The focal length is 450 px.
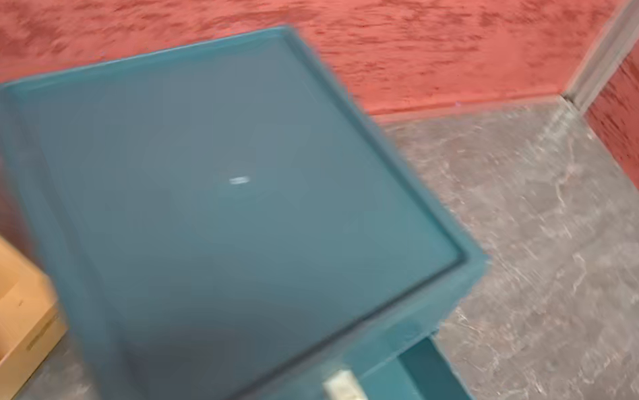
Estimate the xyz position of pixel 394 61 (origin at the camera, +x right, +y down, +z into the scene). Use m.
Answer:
(0.101, -0.165, 0.618)

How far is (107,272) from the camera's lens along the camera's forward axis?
199 millimetres

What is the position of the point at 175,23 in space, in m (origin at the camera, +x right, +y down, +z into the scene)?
(-0.140, -0.159, 0.493)

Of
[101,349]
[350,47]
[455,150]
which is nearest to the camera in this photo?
[101,349]

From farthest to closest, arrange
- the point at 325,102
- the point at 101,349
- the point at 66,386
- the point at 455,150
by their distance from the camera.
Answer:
the point at 455,150, the point at 66,386, the point at 325,102, the point at 101,349

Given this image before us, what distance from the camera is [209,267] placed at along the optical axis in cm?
20.8

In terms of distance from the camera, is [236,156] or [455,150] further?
[455,150]

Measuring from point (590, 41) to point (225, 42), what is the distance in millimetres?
653

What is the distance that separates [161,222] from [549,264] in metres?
0.476

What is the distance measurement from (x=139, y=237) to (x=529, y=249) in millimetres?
474

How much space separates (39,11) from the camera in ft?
1.463

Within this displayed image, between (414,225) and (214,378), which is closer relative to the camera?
(214,378)

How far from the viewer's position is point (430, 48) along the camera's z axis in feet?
2.045

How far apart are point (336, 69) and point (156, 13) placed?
0.213 metres

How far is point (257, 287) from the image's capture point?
20.5 centimetres

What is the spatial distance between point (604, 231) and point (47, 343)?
63.9 centimetres

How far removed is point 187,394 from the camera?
0.172m

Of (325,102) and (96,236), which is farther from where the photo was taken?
(325,102)

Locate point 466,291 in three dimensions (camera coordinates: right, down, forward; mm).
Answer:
(82, 48, 243)

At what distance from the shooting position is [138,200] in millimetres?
225

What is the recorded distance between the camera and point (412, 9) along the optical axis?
0.569 meters

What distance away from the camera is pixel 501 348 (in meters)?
0.451

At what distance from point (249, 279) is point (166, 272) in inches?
1.38
